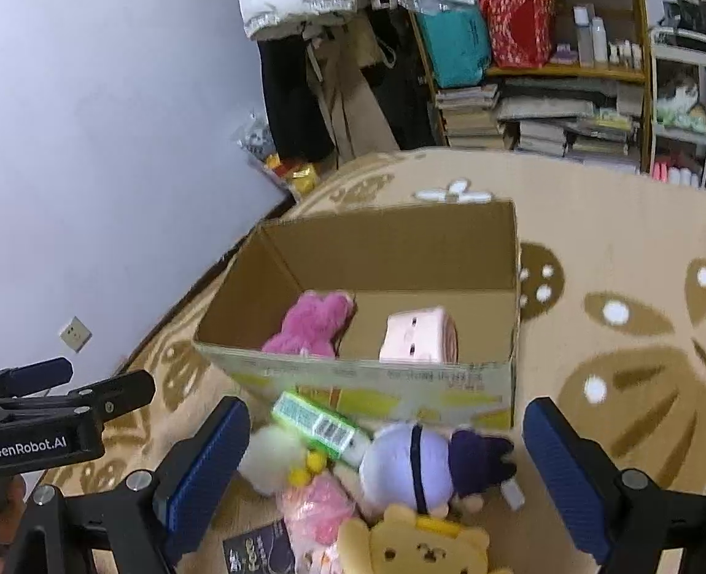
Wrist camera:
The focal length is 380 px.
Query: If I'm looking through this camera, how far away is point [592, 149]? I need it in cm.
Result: 95.5 centimetres.
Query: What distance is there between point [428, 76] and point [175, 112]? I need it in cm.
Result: 83.4 centimetres.
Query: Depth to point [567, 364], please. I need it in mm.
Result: 279 millimetres.
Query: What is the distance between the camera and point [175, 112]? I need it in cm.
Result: 107.7 centimetres.
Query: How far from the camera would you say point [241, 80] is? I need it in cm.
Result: 120.3 centimetres.
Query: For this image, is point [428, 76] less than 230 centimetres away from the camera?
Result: Yes.
